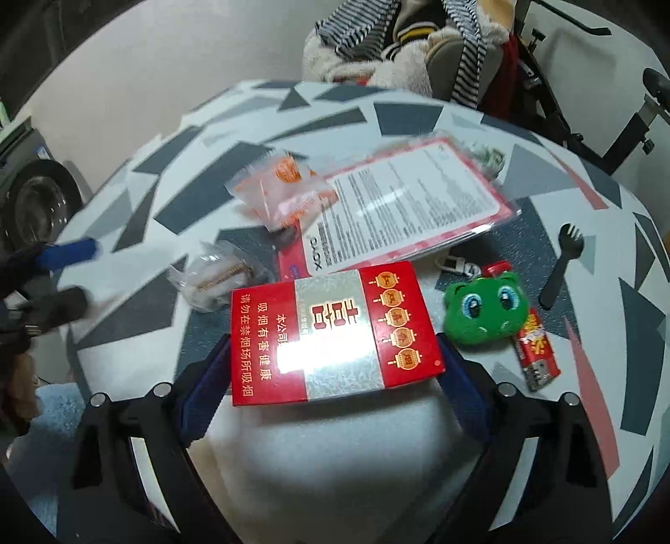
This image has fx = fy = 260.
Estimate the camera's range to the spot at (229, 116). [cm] 35.2
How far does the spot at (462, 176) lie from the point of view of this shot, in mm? 155
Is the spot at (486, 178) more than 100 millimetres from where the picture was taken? Yes.
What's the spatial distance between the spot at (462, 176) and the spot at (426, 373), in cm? 13.4
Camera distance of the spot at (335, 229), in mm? 166
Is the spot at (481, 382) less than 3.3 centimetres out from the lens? No.
